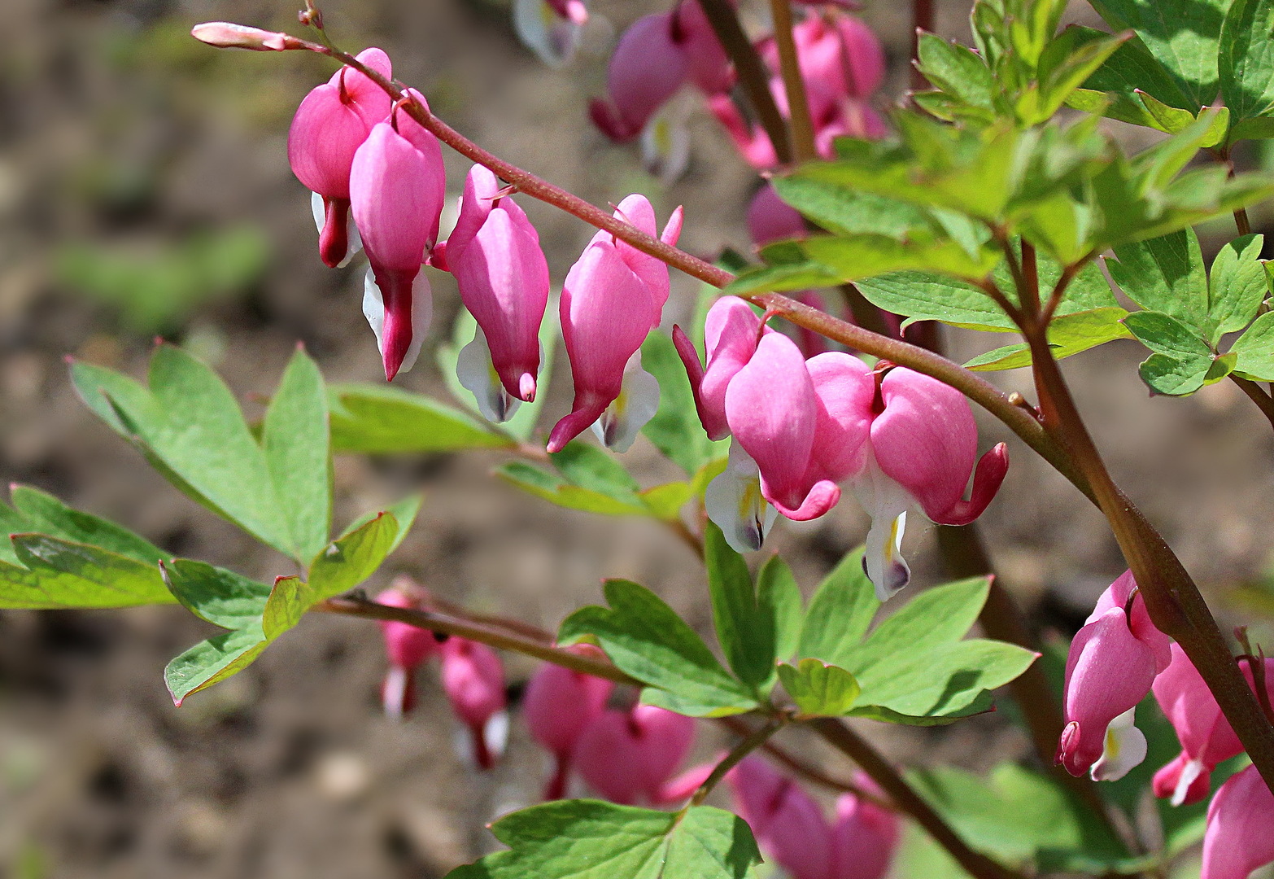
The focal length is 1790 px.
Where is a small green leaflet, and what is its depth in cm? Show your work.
Position in the image: (657, 651)
Opposite edges: (589, 605), (749, 710)
Span in pixels = sqrt((749 - 589)^2 + (710 - 605)^2) = 191 px
Physical span ≈ 2.1 cm
Depth = focal length * physical span / span in pixels = 1790 * 2.1 / 191 = 19.7 cm
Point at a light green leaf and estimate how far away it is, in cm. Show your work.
Position in the image: (299, 455)
Opposite edges: (297, 351), (307, 557)
Span in pixels = sqrt((307 - 297)^2 + (557 - 351)^2) = 206 px
Physical span ≈ 2.4 cm
Depth = focal length * physical span / span in pixels = 1790 * 2.4 / 206 = 20.9 cm
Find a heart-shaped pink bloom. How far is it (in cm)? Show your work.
Position in the image: (502, 279)
Opposite edges: (477, 164), (528, 399)
Span in pixels = sqrt((528 - 477)^2 + (399 - 164)^2) = 240 px
Physical span ≈ 2.2 cm
Depth = focal length * physical span / span in pixels = 1790 * 2.2 / 240 = 16.4 cm
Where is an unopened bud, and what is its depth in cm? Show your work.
Position in the image: (243, 37)
Opposite edges: (190, 31), (305, 45)
Span in pixels = sqrt((305 - 190)^2 + (45 - 31)^2) = 116 px
Physical span ≈ 1.0 cm
Depth = focal length * physical span / span in pixels = 1790 * 1.0 / 116 = 15.4 cm
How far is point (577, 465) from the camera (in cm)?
21.9
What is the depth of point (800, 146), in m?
0.224
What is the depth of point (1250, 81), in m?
0.171
